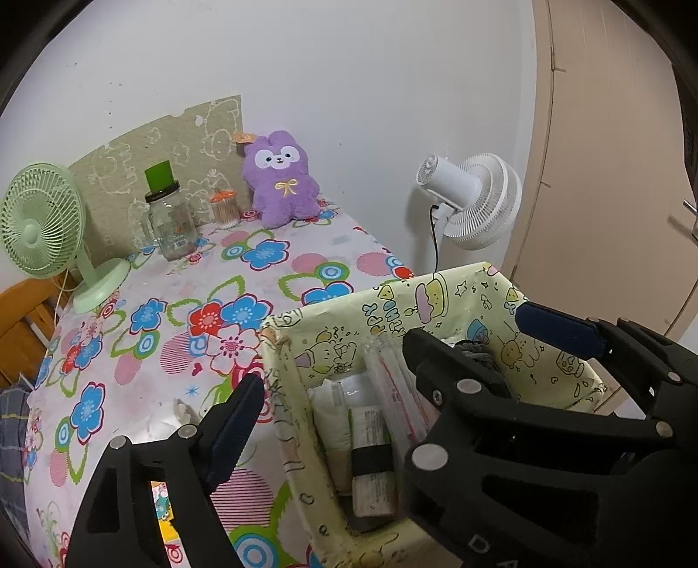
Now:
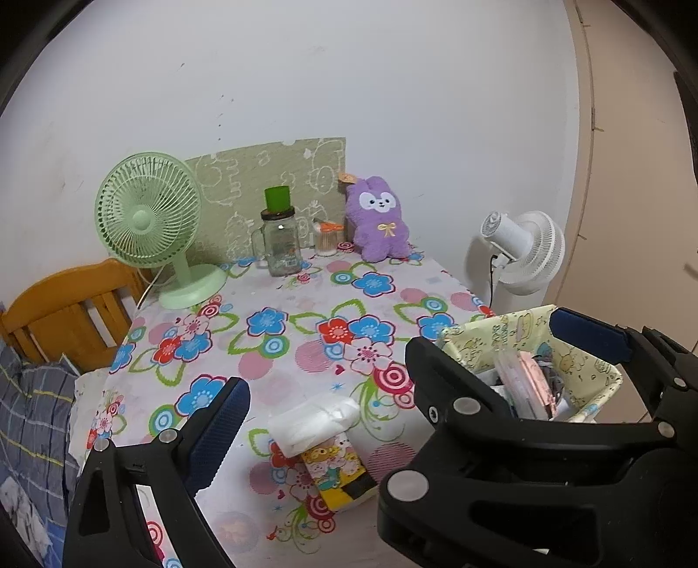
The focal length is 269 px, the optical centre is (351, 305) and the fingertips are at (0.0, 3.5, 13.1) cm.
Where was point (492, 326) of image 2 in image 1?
[360, 305]
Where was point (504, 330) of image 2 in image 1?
[391, 310]
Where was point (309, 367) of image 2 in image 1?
[170, 368]
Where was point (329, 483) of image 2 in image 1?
[160, 514]
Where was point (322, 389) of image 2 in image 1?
[176, 394]
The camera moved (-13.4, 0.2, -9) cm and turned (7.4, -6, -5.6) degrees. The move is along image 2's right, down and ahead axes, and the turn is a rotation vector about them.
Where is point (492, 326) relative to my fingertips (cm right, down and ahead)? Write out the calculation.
Match in image 1: (360, 305)
Lens distortion: too large to triangulate
Estimated depth ≈ 27.4 cm
Right of the camera ≈ 15.8 cm
Down from the camera ≈ 2.3 cm
Offset = (right, down, depth) − fingertips = (15.8, 2.3, 27.4) − (0.0, 3.5, 13.1) = (15.8, -1.2, 14.3) cm
Is that point where the fingertips would close? no
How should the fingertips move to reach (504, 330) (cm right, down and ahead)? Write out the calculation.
Match in image 1: (391, 310)
Lens distortion: too large to triangulate
Estimated depth ≈ 28.3 cm
Right of the camera ≈ 18.2 cm
Down from the camera ≈ 3.0 cm
Offset = (right, down, depth) − fingertips = (18.2, 3.0, 28.3) − (0.0, 3.5, 13.1) = (18.2, -0.5, 15.2) cm
Is that point where the fingertips would close? no
